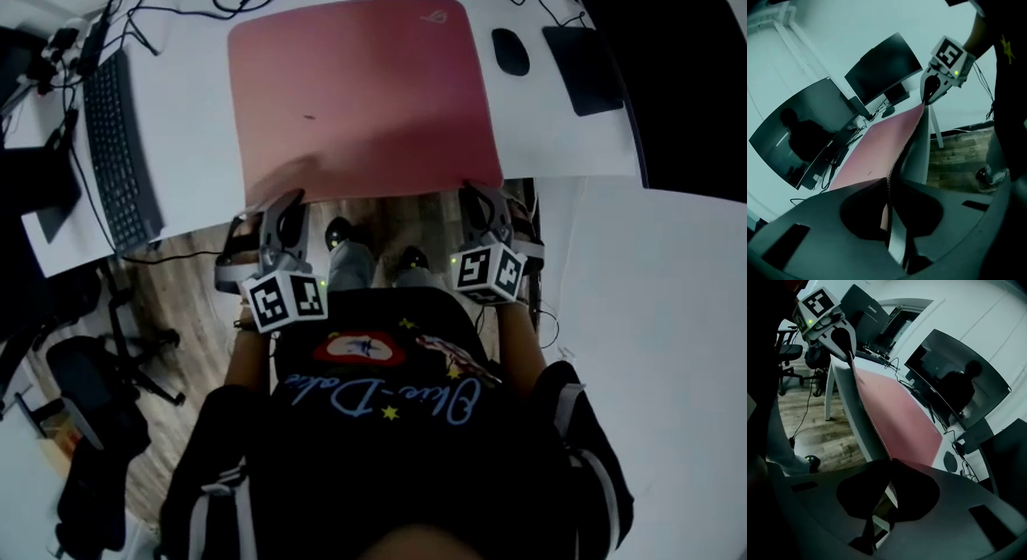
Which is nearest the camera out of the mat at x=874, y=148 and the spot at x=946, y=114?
The mat at x=874, y=148.

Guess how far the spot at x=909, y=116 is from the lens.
326 mm.

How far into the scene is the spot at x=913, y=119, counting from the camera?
284 mm.

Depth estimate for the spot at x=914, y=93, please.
548 mm.

